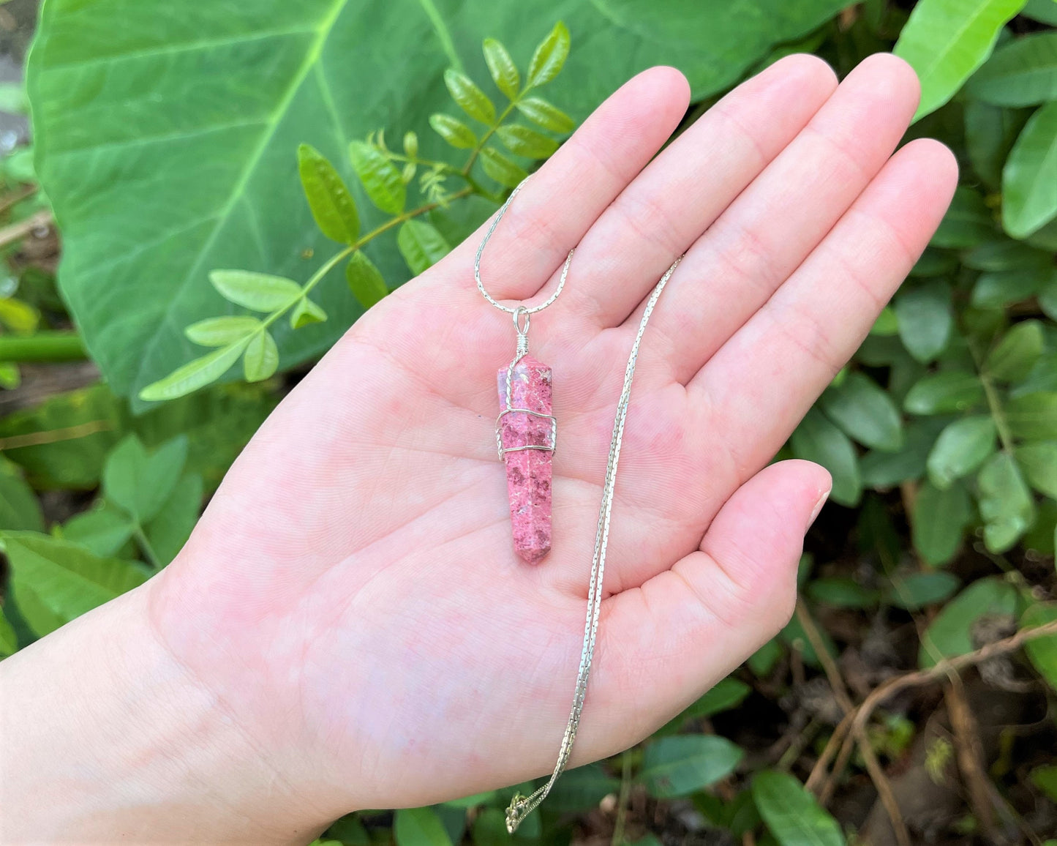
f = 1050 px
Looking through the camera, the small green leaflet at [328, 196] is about 0.201 meters away.
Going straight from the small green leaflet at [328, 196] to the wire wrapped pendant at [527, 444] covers 0.061 meters.
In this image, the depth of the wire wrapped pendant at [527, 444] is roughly 0.202 meters.
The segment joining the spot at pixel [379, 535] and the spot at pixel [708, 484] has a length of 0.063 meters.
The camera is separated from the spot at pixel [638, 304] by 0.221 meters.
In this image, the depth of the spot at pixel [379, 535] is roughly 0.198 meters.
